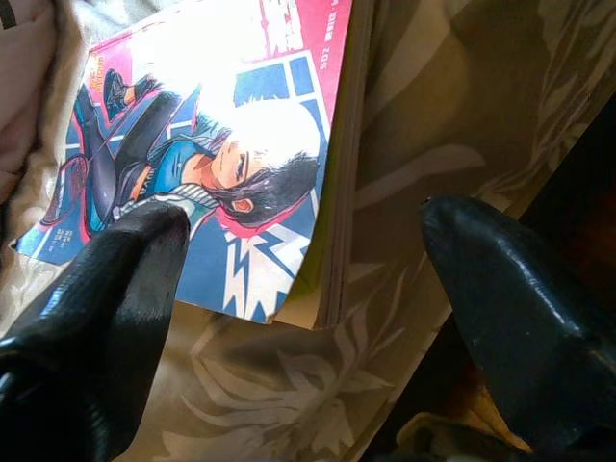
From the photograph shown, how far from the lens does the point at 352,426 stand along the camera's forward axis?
0.260 m

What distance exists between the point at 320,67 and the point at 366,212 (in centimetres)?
5.8

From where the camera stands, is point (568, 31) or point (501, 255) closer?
point (501, 255)

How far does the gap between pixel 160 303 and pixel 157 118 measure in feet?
0.490

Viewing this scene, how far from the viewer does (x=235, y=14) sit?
7.21 inches

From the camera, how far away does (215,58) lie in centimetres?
18.4

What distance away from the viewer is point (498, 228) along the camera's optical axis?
2.89 inches

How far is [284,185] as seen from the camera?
13.9cm

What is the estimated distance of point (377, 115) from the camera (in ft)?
0.489

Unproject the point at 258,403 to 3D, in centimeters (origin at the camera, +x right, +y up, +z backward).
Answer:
(-2.1, -8.3, -18.0)

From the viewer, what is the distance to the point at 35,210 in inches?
13.28

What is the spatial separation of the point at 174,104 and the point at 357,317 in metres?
0.141

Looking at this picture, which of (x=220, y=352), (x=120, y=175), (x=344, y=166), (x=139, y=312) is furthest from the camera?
(x=120, y=175)

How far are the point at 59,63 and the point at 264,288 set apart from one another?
0.361 meters

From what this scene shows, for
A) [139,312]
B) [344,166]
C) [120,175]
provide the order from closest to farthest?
[139,312]
[344,166]
[120,175]

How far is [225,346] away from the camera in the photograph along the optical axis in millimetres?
167

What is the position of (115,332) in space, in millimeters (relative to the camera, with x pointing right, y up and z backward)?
(-30, -17, -61)

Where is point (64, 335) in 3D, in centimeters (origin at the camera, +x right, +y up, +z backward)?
(-3.4, -1.5, -5.5)

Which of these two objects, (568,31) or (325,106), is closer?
(325,106)

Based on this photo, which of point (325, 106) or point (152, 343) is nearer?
point (152, 343)

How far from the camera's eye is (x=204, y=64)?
189mm

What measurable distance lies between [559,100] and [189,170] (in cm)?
20.6

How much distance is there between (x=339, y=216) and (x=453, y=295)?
5.4 centimetres
